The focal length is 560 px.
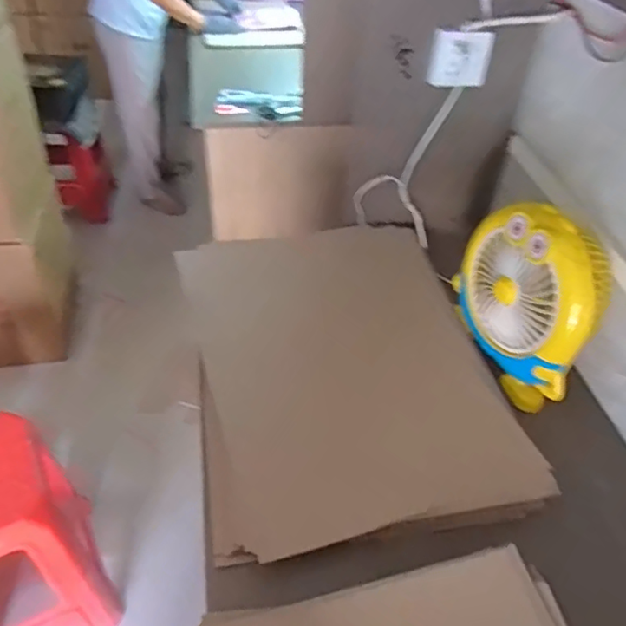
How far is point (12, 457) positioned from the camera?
3.423 feet

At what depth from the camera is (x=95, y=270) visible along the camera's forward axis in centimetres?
226.1

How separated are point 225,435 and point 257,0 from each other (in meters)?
2.038

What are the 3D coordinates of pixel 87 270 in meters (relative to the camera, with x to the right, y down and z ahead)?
(-0.883, -0.168, 2.190)

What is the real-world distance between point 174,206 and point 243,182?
34.91 inches

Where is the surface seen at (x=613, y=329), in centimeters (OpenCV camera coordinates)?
(44.4, 2.5, 82.8)

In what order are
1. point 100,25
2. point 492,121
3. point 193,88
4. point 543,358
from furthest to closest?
point 100,25, point 193,88, point 492,121, point 543,358

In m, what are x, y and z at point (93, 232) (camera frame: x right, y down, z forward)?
(-0.923, -0.337, 2.351)

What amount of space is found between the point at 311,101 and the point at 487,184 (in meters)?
0.590

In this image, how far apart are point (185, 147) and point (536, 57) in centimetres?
200.6

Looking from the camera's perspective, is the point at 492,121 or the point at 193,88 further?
the point at 193,88

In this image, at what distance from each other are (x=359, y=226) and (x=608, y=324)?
0.473 meters

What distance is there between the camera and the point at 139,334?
73.01 inches

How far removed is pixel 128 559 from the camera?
4.488ft

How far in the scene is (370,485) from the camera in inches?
26.21

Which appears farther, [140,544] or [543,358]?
[140,544]

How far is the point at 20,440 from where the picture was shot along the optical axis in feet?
3.494

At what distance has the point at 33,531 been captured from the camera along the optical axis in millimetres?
976

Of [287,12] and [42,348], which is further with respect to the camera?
[287,12]

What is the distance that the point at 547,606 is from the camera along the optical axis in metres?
0.584

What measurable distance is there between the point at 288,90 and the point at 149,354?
3.061 ft

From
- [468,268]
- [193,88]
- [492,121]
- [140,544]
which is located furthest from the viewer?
[193,88]

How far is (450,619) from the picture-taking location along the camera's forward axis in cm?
56.2
